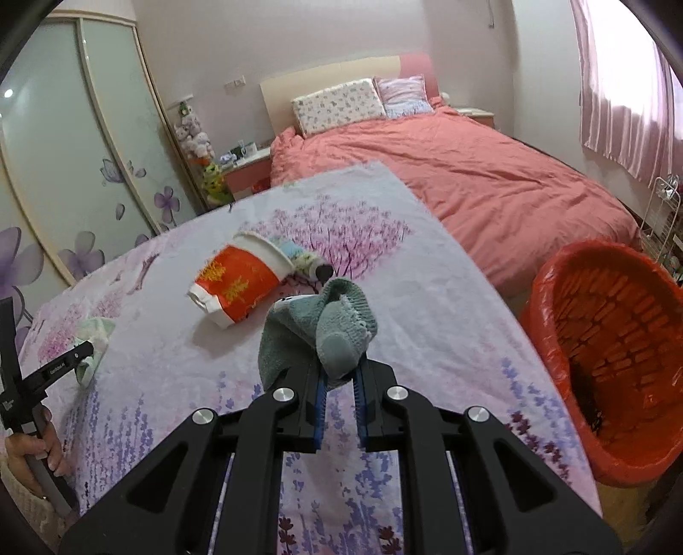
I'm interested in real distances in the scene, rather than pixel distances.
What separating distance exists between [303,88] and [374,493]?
220.9 cm

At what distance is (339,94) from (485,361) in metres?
2.03

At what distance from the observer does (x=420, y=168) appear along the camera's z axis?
97.1cm

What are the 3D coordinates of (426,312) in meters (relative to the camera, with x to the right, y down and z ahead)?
(0.062, 0.025, 0.187)

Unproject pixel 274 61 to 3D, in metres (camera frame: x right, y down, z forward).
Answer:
(-0.522, -1.685, 1.477)

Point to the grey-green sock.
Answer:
(318, 328)

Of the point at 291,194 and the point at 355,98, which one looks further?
the point at 355,98

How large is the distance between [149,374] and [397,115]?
2.06 m

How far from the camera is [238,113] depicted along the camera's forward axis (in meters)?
1.70

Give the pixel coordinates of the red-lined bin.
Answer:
(610, 354)

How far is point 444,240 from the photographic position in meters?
0.24

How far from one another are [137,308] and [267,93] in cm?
200.2

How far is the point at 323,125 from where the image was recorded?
64.88 inches

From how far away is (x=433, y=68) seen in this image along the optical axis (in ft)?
5.32

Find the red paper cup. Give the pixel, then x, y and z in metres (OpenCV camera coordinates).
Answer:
(239, 283), at (-0.085, 0.004, 0.208)

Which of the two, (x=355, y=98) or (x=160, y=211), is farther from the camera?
(x=355, y=98)

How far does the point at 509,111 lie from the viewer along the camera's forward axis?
1.96 m

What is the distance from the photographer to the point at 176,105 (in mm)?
1434

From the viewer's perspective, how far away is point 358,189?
35.5 centimetres

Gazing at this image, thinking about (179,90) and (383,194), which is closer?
(383,194)
